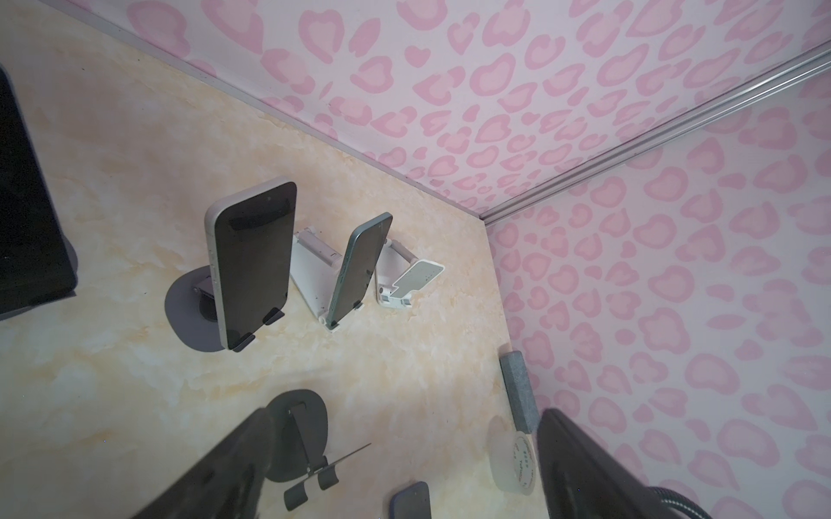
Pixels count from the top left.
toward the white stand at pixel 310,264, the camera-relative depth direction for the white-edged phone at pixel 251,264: farther
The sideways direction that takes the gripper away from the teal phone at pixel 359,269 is right.
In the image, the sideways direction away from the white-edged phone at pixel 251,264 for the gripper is right.
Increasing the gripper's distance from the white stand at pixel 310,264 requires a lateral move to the right.
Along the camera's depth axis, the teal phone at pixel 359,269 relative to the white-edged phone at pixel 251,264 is farther.
